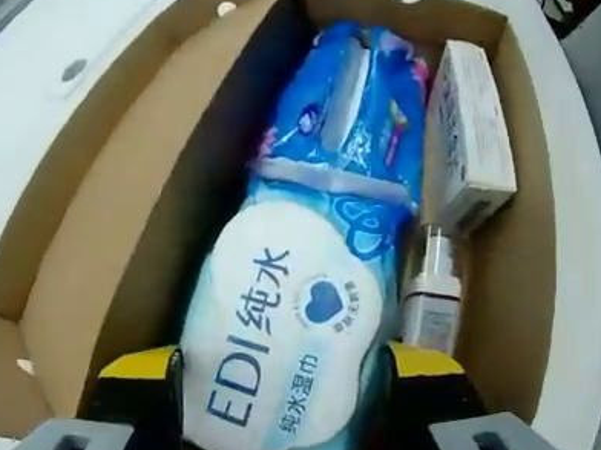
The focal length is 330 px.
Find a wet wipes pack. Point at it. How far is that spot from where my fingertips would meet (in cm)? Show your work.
Where the fingertips would meet: at (267, 335), depth ≈ 12.4 cm
Wet wipes pack: at (293, 309), depth ≈ 12.0 cm
Forward = object depth - fingertip depth = 12.0 - 12.4 = -0.4 cm
Right of the fingertips ≈ 1.0 cm
Down from the fingertips ≈ -1.2 cm
Distance = √(forward² + right² + down²) = √((-0.4)² + 1.0² + (-1.2)²) = 1.6 cm
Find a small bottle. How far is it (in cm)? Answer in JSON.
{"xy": [433, 299], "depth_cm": 14.4}
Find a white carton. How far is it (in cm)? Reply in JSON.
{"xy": [472, 179], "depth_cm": 13.3}
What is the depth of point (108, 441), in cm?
5.2
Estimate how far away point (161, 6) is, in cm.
36.2
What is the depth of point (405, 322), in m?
0.15
